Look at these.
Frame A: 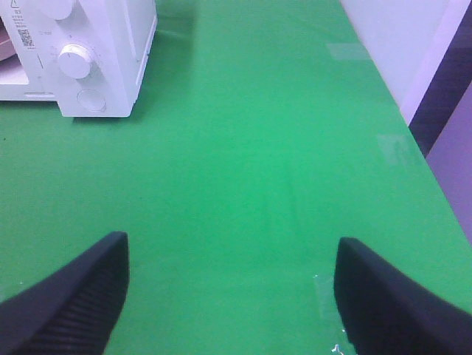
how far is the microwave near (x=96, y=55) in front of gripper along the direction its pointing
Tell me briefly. Roughly 357 millimeters.
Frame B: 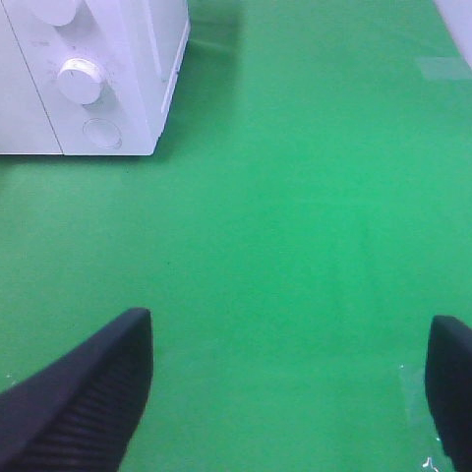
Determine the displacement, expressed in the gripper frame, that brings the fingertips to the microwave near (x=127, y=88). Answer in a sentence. Move the gripper 146 millimeters to the left, 21 millimeters up and 365 millimeters forward.
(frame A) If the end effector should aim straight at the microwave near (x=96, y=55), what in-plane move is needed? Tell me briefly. 157 millimeters to the left and 35 millimeters up.
